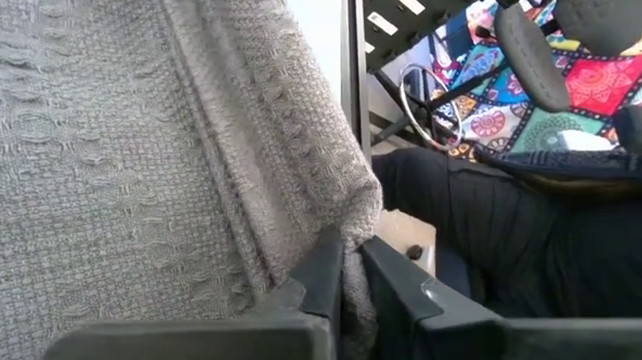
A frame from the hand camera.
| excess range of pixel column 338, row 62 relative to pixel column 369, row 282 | 8.6 cm. |
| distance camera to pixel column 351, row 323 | 8.7 cm. |
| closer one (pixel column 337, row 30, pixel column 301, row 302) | Pixel column 301, row 302. |
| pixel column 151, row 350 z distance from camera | 3.5 cm. |
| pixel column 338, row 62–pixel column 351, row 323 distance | 12.6 cm. |
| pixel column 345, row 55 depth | 17.9 cm. |
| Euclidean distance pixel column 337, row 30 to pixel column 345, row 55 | 1.4 cm. |
